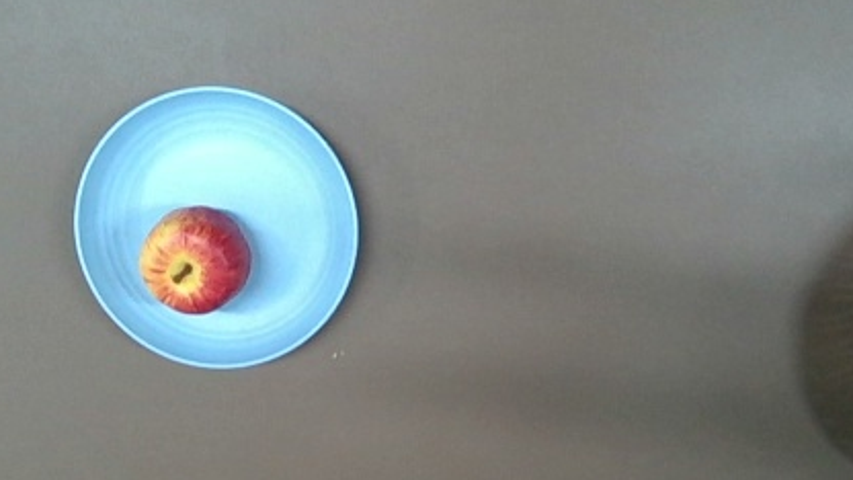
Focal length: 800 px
When sorting by increasing size, is it an error if the apple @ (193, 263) comes later than the blue plate @ (230, 150)?
[A] yes [B] no
A
Claim one says the apple is the smaller object; claim two says the blue plate @ (230, 150) is the smaller object. Which is wrong, claim two or claim one?
[A] claim one [B] claim two
B
